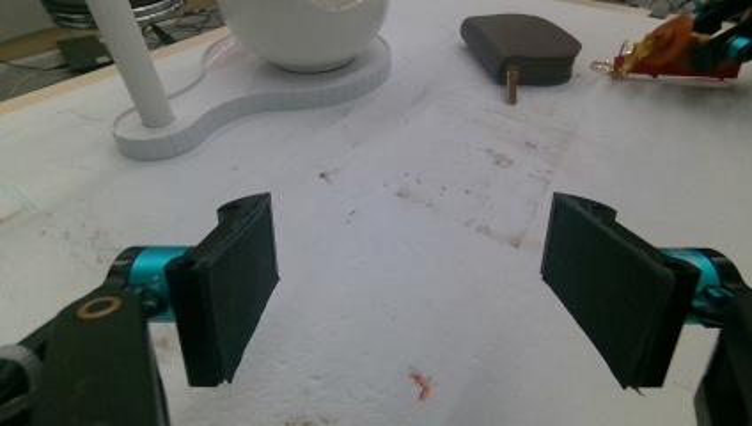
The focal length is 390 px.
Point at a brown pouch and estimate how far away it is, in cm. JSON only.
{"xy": [513, 39], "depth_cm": 34.5}
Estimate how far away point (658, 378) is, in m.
0.072
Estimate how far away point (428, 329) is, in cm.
16.6
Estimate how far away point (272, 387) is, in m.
0.146
